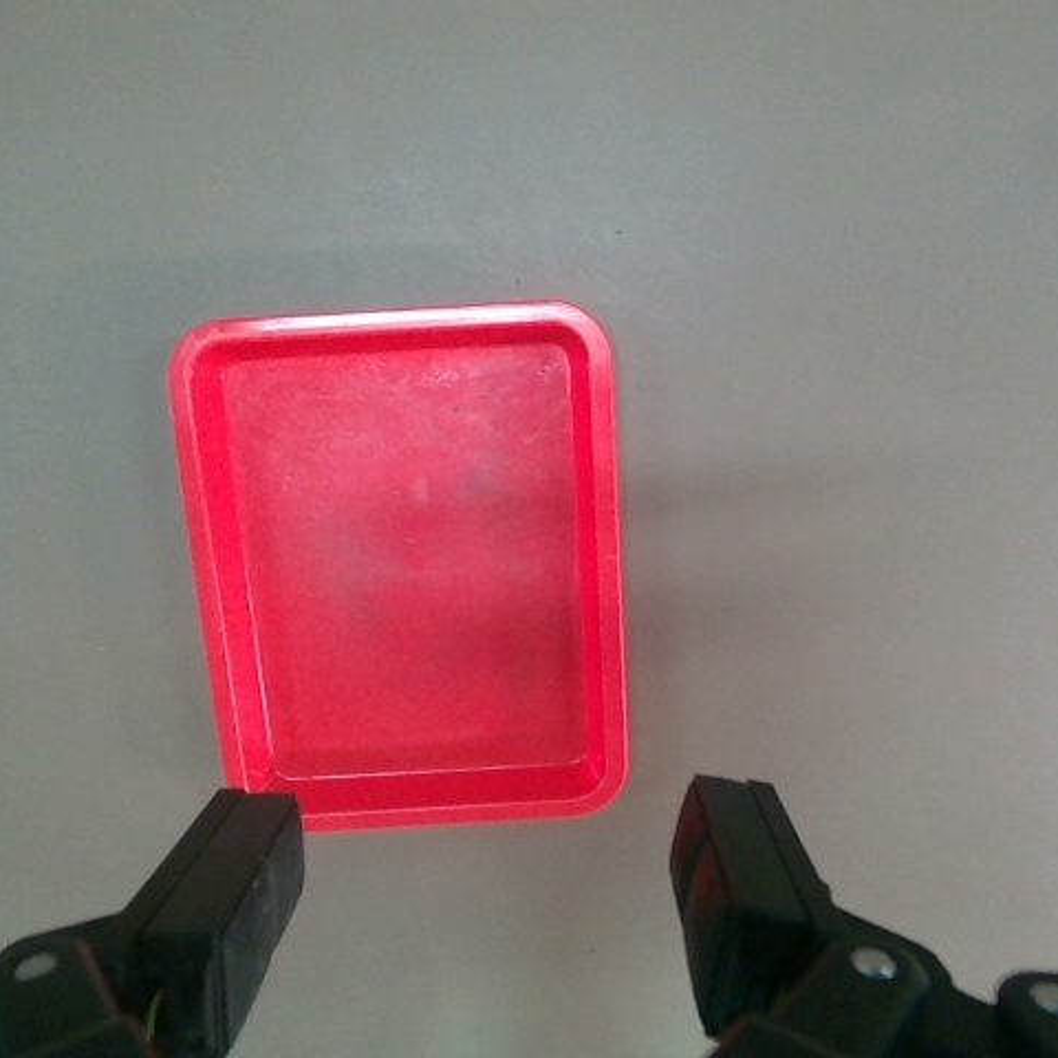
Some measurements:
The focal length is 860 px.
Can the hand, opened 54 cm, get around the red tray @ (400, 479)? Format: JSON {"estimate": true}
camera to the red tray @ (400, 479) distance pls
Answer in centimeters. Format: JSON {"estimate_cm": 54.9}
